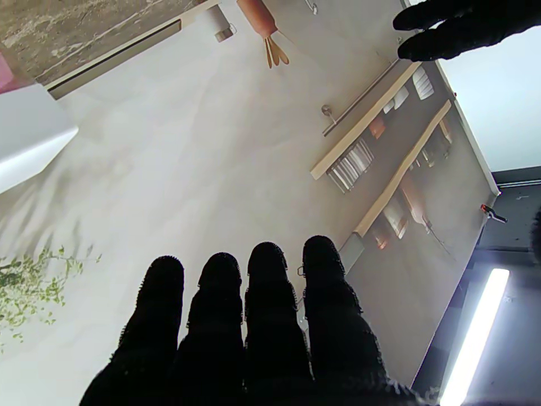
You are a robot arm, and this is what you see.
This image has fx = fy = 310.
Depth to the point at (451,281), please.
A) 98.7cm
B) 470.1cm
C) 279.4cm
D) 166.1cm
A
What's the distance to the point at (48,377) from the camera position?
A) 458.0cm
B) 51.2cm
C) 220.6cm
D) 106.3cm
B
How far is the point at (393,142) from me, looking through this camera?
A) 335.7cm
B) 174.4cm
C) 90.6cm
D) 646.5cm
C
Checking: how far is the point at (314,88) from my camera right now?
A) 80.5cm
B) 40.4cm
A
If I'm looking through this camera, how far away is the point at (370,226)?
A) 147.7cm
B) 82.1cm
B
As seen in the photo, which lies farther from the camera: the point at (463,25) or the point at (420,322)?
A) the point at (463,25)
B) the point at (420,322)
B
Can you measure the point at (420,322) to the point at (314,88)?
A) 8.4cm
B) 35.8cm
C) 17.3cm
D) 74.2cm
D
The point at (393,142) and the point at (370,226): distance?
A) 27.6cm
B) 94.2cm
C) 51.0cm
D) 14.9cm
A
